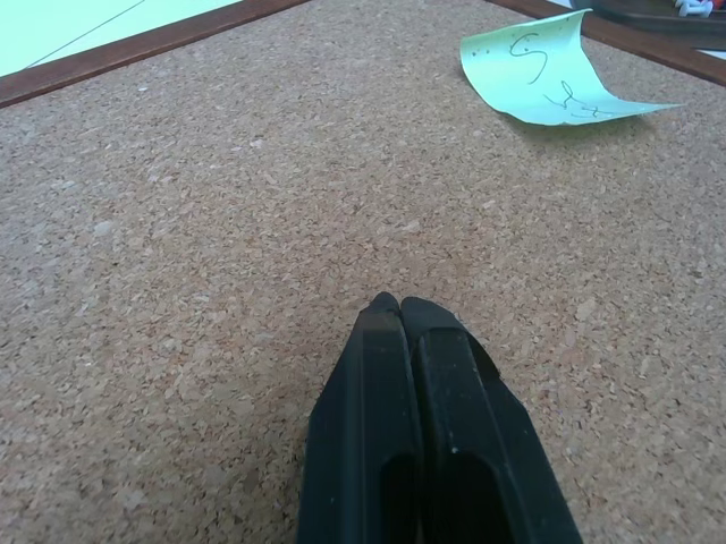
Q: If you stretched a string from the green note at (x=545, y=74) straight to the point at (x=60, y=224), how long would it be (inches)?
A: 7.1 inches
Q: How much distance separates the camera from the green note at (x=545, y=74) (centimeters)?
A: 17.7 centimeters
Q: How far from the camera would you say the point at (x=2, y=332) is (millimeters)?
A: 102 millimeters
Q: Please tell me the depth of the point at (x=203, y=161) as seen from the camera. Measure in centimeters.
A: 14.1 centimeters
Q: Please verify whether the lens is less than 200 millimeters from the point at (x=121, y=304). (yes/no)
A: Yes
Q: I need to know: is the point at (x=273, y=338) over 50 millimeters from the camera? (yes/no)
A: Yes
